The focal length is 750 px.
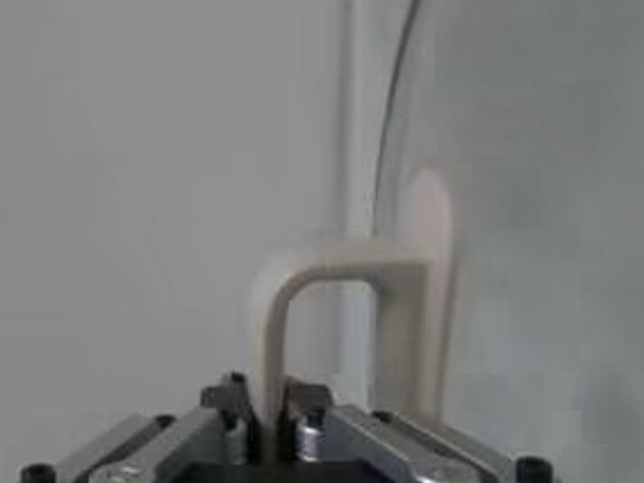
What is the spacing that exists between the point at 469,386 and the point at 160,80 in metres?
0.319

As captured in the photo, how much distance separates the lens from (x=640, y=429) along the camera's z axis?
239mm

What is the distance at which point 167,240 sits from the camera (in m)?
0.577

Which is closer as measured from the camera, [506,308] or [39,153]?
[506,308]

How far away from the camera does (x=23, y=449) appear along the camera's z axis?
0.602 m

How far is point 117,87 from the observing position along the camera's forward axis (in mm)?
535

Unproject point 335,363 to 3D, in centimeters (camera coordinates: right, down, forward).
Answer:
(0.9, 10.0, 63.0)

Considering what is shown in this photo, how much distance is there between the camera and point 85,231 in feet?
1.840

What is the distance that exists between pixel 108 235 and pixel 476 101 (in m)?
0.329

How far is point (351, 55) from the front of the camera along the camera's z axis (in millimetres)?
549

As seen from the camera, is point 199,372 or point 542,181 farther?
point 199,372

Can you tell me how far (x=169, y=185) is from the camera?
1.853 feet

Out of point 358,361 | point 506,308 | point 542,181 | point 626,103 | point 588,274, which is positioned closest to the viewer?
point 626,103

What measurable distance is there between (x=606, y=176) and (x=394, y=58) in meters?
0.230

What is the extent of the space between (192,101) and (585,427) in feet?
1.236

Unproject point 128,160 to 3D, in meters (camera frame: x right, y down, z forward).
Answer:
(-0.148, -0.061, 0.552)

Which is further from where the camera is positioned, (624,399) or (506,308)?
(506,308)

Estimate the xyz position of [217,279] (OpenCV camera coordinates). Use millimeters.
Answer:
(-85, 30, 595)

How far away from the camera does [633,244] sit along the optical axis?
0.237 m

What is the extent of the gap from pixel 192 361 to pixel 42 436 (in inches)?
5.56

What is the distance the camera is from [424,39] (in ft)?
1.314

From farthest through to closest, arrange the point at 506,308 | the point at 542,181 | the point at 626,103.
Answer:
the point at 506,308, the point at 542,181, the point at 626,103

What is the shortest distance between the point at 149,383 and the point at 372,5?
13.51 inches
